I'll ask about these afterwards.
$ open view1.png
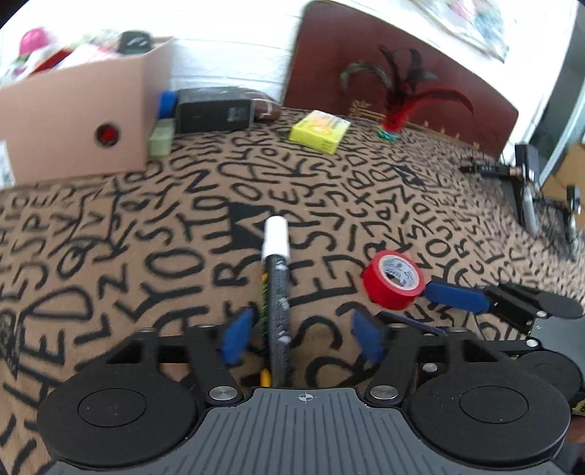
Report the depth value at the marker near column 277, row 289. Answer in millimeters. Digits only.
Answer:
149
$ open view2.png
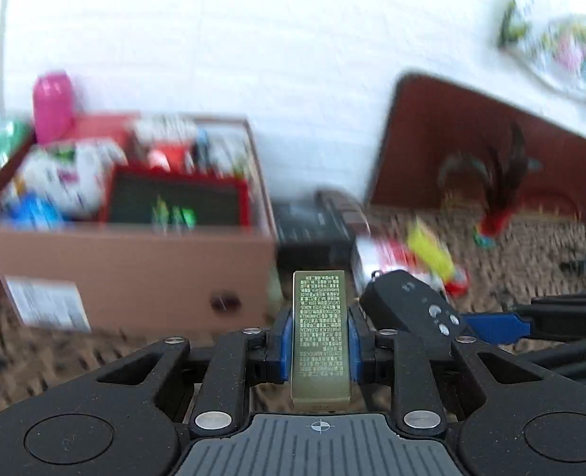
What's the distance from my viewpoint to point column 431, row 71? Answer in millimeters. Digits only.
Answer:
516
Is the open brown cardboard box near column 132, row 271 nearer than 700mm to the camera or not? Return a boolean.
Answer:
true
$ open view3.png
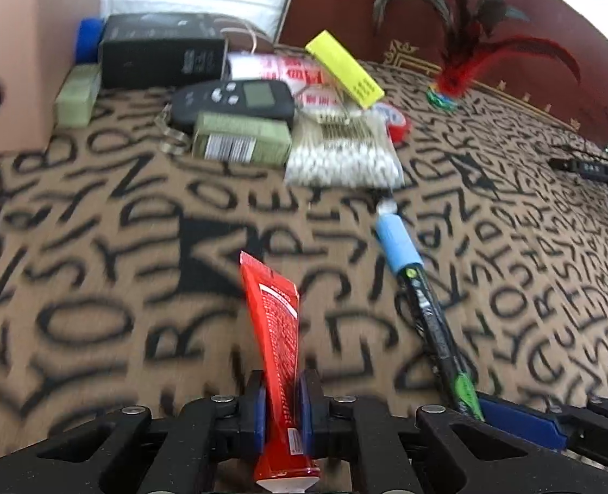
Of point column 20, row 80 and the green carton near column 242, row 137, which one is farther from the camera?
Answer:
green carton near column 242, row 137
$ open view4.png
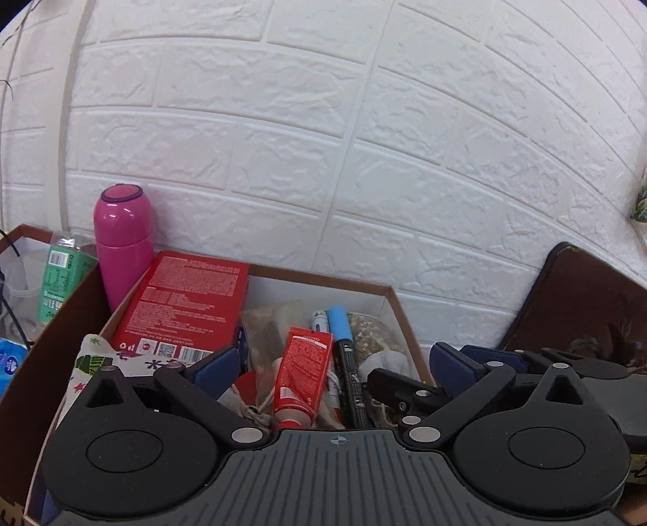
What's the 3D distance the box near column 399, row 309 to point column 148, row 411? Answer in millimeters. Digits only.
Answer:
275
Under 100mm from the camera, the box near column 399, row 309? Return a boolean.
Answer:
false
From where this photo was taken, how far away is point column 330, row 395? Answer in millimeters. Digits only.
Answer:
210
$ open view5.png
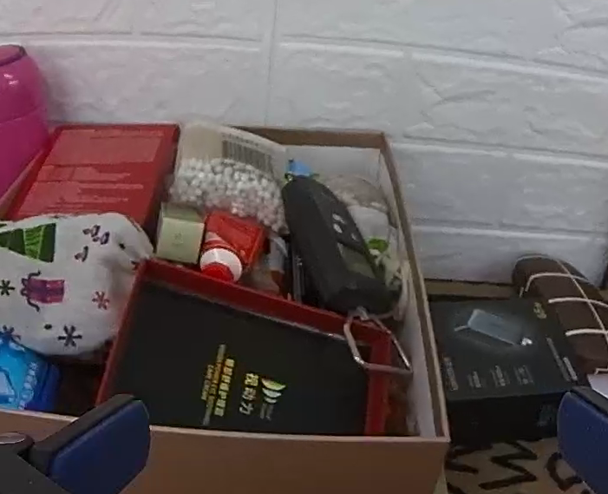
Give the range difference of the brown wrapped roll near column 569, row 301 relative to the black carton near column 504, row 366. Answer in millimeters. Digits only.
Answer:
74
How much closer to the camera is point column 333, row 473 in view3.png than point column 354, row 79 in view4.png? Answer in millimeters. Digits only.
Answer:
97
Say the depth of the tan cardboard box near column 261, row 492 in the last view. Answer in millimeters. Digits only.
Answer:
271
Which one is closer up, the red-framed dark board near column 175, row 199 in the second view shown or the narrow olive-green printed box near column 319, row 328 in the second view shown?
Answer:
narrow olive-green printed box
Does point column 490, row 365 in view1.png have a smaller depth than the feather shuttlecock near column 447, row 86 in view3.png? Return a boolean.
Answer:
true
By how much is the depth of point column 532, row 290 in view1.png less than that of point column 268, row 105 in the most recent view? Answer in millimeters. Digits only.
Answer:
335
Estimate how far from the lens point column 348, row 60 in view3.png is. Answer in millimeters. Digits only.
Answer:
283
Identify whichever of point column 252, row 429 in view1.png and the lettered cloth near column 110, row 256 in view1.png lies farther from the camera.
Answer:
lettered cloth near column 110, row 256 in view1.png
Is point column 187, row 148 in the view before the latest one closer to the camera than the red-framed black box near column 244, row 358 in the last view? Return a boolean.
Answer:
true
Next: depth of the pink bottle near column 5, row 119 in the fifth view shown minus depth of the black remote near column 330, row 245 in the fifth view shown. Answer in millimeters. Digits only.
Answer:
80
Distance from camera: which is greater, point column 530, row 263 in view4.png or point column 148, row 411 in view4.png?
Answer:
point column 530, row 263 in view4.png
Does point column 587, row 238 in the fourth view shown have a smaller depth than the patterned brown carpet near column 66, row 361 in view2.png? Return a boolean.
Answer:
false
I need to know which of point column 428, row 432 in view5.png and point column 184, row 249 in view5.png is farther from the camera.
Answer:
point column 184, row 249 in view5.png
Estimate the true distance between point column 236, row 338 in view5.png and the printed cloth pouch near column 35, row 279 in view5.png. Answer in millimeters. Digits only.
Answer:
108
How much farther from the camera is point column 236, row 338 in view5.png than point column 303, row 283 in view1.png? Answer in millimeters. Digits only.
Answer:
136
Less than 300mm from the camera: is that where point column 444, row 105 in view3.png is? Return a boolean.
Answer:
false
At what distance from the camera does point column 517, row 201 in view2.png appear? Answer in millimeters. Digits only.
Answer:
502
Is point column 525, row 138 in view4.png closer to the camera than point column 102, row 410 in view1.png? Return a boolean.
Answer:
false
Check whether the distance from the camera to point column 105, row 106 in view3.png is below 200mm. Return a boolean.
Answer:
false
